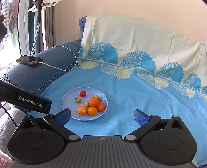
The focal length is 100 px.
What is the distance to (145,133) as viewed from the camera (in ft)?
0.202

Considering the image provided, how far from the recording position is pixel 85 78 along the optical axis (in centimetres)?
58.5

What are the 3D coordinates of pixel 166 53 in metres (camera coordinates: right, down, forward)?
(0.485, -0.253, 0.591)

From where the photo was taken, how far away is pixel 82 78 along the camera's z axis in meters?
0.575

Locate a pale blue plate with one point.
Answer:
(68, 103)

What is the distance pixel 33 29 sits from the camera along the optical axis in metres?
0.684

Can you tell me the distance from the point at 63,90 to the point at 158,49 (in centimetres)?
70.4

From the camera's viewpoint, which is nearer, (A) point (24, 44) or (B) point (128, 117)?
(B) point (128, 117)

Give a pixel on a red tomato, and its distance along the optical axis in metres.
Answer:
[82, 93], 0.441 metres

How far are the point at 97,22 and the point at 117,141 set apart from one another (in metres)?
0.790

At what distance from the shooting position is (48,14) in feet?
2.266

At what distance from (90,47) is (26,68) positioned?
503 millimetres

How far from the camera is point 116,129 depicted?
1.049ft

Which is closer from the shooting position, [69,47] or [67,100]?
[67,100]

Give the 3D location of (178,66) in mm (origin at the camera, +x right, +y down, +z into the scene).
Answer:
(571, -157, 554)

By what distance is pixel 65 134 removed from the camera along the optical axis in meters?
0.061

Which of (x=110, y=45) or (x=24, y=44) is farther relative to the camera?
(x=24, y=44)

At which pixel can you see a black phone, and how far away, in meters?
(29, 60), 0.365 meters

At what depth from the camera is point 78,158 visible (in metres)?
0.040

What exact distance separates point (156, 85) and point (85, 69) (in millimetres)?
510

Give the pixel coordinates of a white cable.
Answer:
(62, 69)
